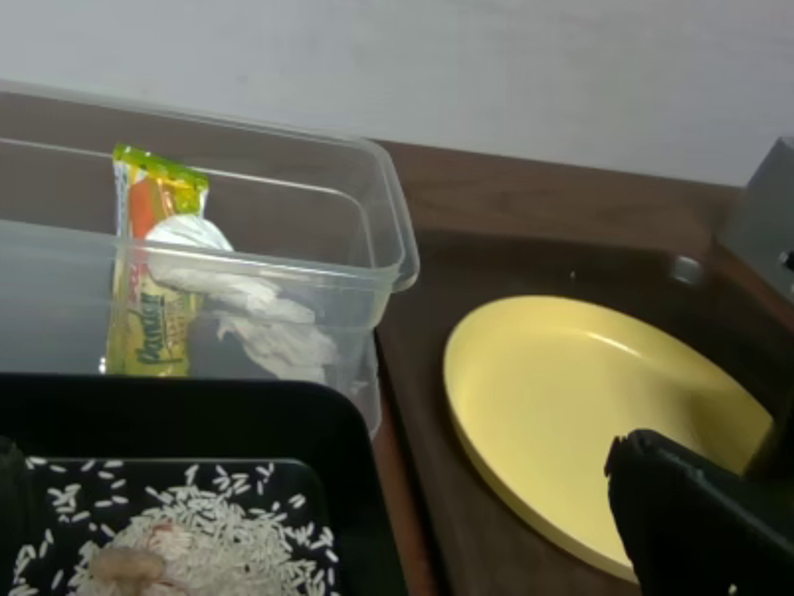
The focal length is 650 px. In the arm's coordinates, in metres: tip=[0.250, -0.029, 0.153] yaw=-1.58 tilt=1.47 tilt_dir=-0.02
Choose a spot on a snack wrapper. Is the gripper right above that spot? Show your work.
Snack wrapper: at (147, 260)
Spot straight below the gripper: below the image
Gap right in the image ≈ -0.052 m
Gap up in the image ≈ 0.141 m
Image right, in the arm's axes = (cos(yaw), sin(yaw)) = (cos(-1.58), sin(-1.58)) = (-0.009, -1.000)
Image up, in the arm's axes = (-sin(yaw), cos(yaw)) = (1.000, -0.009)
Move = gap right × image right + gap up × image up = -0.052 × (-0.009, -1.000) + 0.141 × (1.000, -0.009) = (0.141, 0.051) m
Target = tip + move = (0.250, -0.029) + (0.141, 0.051) = (0.391, 0.022) m
Length of the move = √(0.141² + 0.051²) = 0.150 m
Lined up (within 0.02 m)? 0.150 ≥ 0.02, so no
